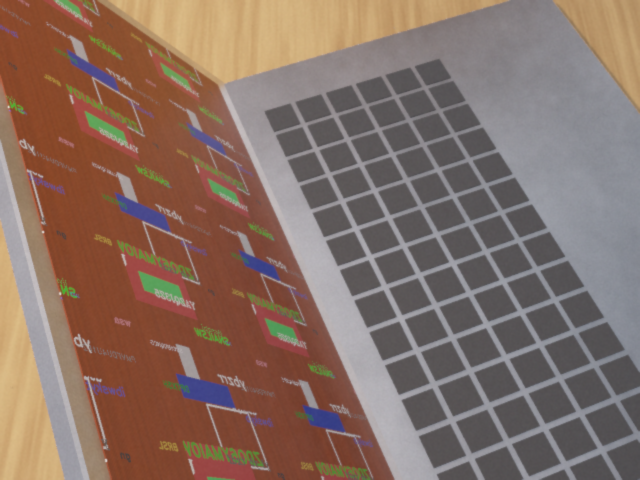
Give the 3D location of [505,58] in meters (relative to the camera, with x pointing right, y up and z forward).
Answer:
(0.111, 0.109, 0.540)

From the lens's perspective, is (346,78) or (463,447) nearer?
(463,447)

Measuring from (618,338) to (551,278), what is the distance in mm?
44

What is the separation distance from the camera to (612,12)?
0.578m

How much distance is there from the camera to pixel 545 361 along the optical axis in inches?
17.01

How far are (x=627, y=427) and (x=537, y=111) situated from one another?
0.191 m

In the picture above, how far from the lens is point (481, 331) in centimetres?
44.1

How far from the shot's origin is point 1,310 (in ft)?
1.515

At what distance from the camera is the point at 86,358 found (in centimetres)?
26.2

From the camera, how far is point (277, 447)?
324 millimetres

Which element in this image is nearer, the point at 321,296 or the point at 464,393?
the point at 464,393

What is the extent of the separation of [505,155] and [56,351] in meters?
0.314

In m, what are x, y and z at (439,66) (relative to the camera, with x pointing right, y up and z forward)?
(0.071, 0.103, 0.535)

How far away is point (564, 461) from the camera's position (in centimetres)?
40.6

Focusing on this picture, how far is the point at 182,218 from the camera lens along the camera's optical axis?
14.65 inches

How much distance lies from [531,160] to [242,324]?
0.217m

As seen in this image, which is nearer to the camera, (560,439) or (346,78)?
(560,439)
